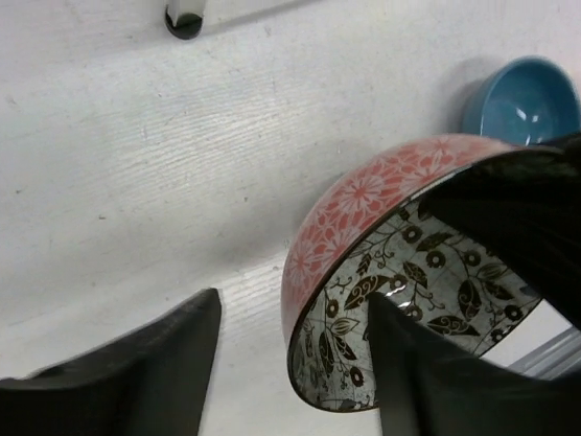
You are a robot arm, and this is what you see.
Sliding the blue bowl at [527, 104] over to the leaf-patterned bowl at [445, 284] would move it in the image in this vertical direction: down.
In the image, the sideways direction toward the blue bowl at [527, 104] for the gripper is right.
As seen in the photo, from the gripper the leaf-patterned bowl at [445, 284] is off to the right.
Against the blue bowl at [527, 104], in depth from the camera, the leaf-patterned bowl at [445, 284] is closer.
